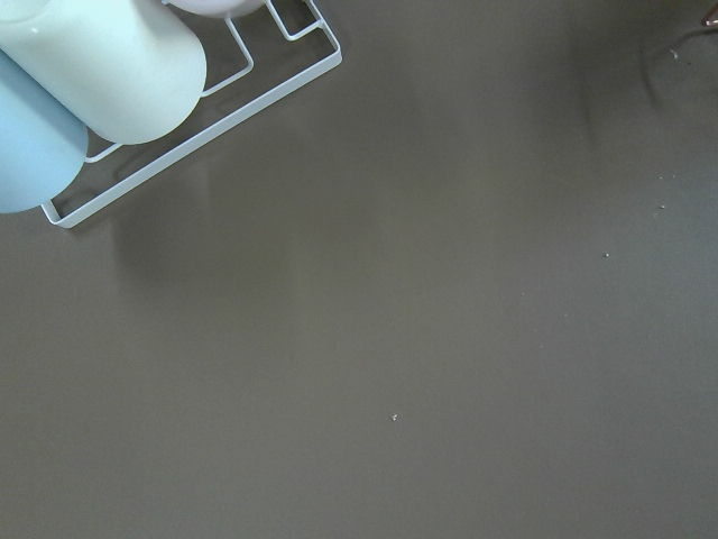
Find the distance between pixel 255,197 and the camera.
approximately 14.2 inches

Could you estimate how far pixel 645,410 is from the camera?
approximately 12.8 inches

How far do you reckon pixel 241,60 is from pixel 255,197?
approximately 4.0 inches

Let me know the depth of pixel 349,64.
approximately 14.5 inches

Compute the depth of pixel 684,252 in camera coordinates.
approximately 13.2 inches

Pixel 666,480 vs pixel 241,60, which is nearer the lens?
pixel 666,480

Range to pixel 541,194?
approximately 13.7 inches

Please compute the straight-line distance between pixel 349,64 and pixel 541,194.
approximately 6.3 inches

